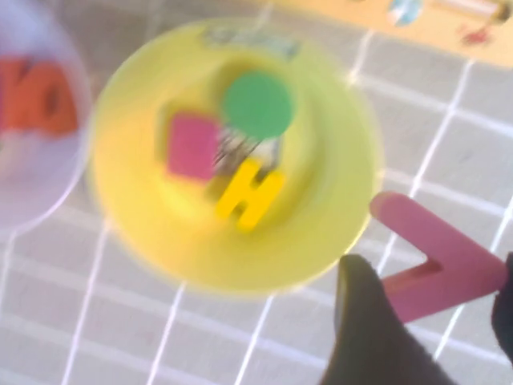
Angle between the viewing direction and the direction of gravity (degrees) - 16 degrees
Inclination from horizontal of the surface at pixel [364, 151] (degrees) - 68 degrees
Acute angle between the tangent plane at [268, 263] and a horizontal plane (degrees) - 73 degrees
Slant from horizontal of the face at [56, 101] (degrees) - 8 degrees
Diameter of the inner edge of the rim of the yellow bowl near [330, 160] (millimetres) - 113 millimetres
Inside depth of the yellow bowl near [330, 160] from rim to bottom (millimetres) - 42 millimetres
